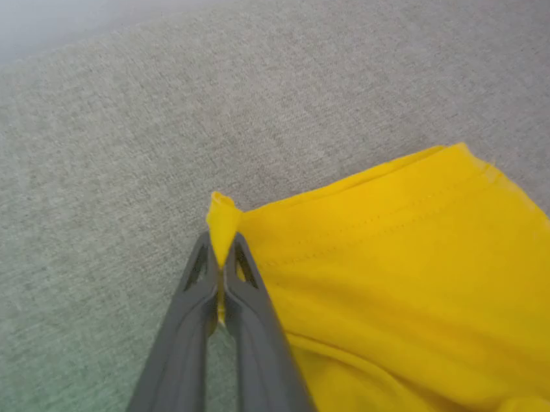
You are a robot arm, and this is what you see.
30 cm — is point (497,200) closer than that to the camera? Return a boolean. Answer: True
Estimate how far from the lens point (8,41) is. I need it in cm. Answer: Looks like 20.1 cm.
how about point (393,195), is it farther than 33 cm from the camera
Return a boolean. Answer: False
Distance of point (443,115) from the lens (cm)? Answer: It's about 16.2 cm away.
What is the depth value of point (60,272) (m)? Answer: About 0.097 m.
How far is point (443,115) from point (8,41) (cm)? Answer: My estimate is 28.6 cm.
